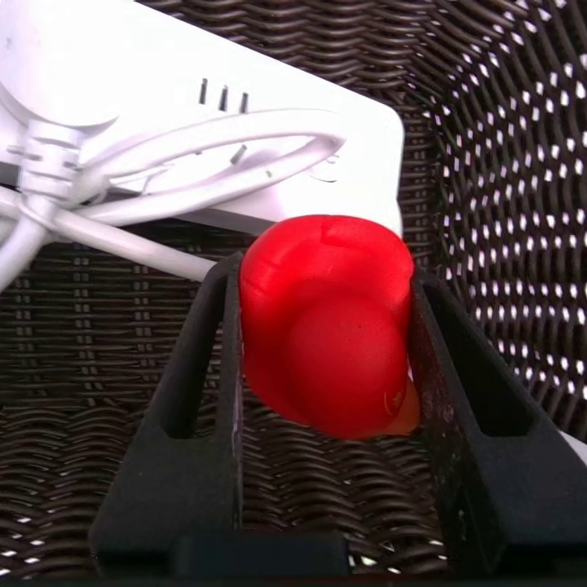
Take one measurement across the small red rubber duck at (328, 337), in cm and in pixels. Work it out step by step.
Physical size ≈ 4.5 cm
Edge pixels: (324, 215), (332, 436)
Size in the image = √((332 - 324)² + (436 - 215)²) = 221 px
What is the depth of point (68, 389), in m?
0.196
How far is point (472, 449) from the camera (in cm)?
7.1
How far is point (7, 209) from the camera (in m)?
0.119
